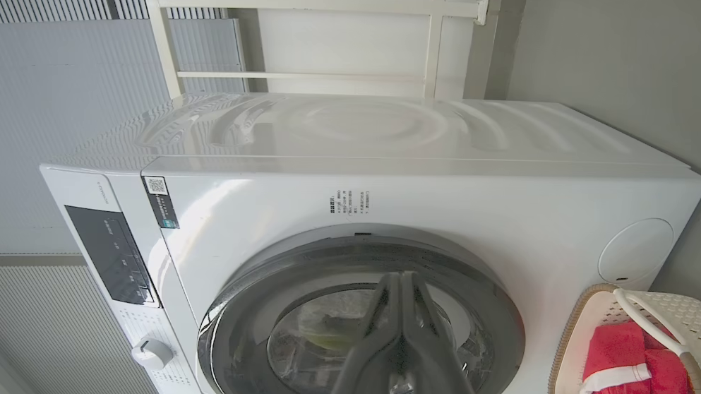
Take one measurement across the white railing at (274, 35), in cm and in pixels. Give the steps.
True size ~ 79.3 cm
Edges: (154, 35), (440, 35)
Apparent size = 440 - 154 = 286 px
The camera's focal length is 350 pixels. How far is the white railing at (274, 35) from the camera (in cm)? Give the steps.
Distance from the camera = focal length * true size / apparent size = 350 * 79.3 / 286 = 97.0 cm
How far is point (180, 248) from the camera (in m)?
0.432
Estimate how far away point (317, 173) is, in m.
0.386
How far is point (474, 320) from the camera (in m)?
0.462
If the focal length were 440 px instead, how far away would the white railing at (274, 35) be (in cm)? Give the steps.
Distance from the camera = focal length * true size / apparent size = 440 * 79.3 / 286 = 122.0 cm
